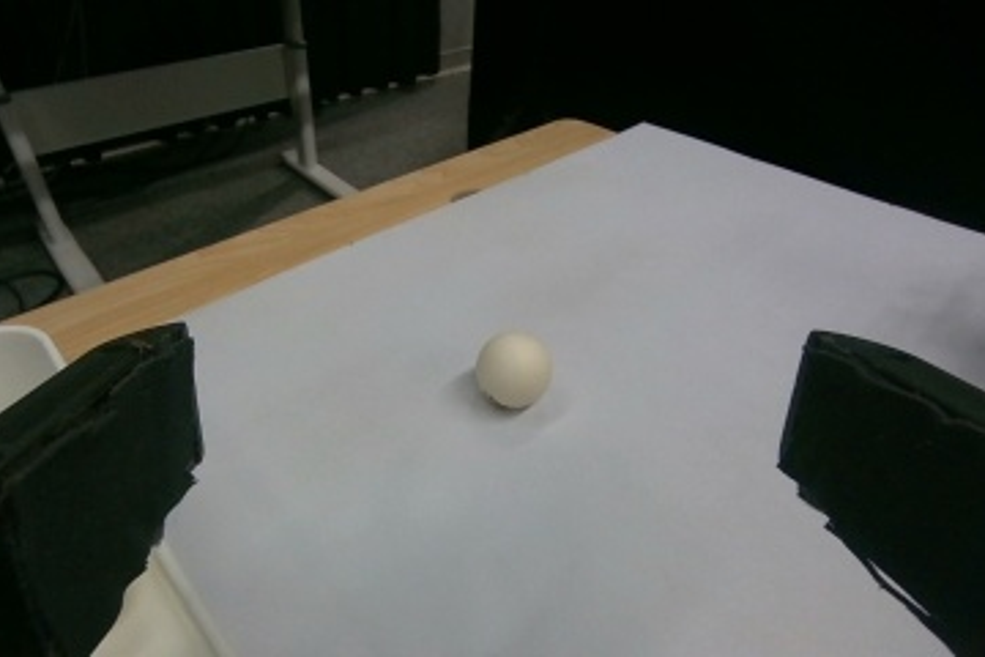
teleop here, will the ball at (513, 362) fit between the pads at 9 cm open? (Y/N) Y
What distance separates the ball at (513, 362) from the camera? 30.1 cm from the camera.
